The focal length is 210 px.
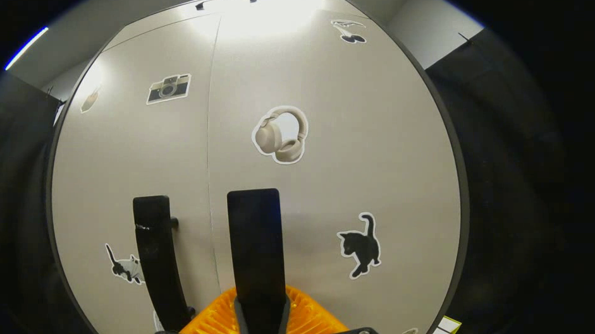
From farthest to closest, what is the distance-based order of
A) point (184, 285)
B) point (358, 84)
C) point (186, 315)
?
point (358, 84) > point (184, 285) > point (186, 315)

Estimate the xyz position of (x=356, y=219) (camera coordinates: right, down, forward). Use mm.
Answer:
(49, 46, 152)

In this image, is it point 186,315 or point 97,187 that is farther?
point 97,187

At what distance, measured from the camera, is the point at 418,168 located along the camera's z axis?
16.8 cm

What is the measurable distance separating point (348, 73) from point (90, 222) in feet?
1.079

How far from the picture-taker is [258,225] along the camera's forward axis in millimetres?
105

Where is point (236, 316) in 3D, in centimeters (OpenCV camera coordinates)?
(-2.9, 9.2, 7.8)

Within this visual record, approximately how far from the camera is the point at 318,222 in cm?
14.9

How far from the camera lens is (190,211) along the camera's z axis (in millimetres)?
139

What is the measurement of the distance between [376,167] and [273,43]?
18.3 cm

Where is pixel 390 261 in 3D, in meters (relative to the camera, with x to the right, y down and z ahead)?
(0.087, 0.089, 0.147)

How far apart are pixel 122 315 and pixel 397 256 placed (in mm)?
304

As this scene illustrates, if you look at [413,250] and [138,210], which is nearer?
[138,210]

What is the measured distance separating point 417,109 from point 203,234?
25.0 centimetres

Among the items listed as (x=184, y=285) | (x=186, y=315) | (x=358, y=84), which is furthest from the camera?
(x=358, y=84)

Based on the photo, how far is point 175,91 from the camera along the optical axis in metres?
0.162

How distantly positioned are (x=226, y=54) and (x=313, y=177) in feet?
0.572

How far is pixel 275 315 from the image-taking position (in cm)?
8.8

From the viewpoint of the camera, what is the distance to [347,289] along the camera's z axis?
0.138 meters

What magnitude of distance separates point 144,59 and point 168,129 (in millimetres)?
152

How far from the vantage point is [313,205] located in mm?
151

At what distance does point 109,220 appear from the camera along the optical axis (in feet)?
0.409

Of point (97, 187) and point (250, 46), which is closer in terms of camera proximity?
point (97, 187)
